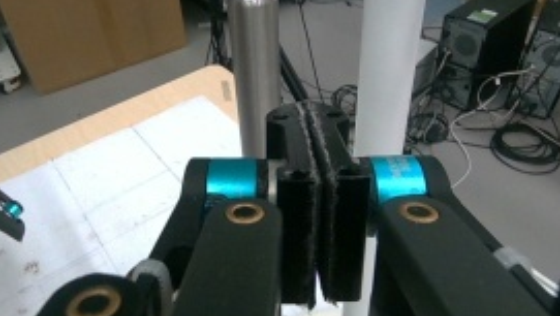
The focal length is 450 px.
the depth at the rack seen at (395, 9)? 0.140 m
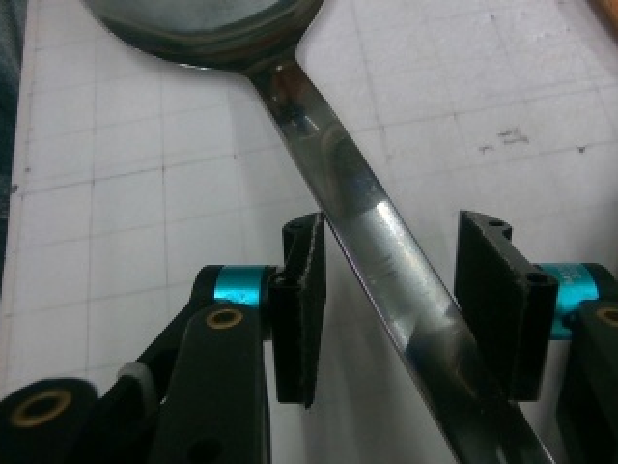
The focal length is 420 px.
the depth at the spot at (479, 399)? 0.076 m
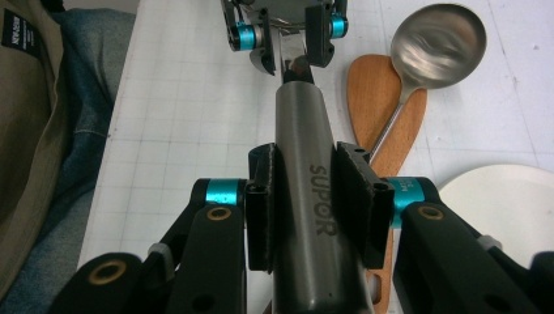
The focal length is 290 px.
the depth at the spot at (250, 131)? 0.243 m
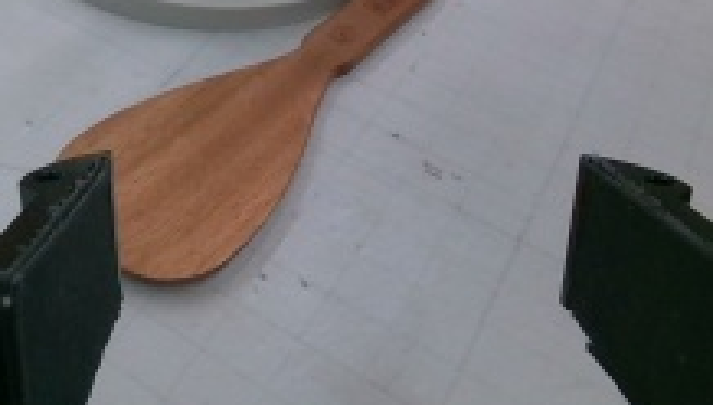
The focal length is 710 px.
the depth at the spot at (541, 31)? 0.347 m
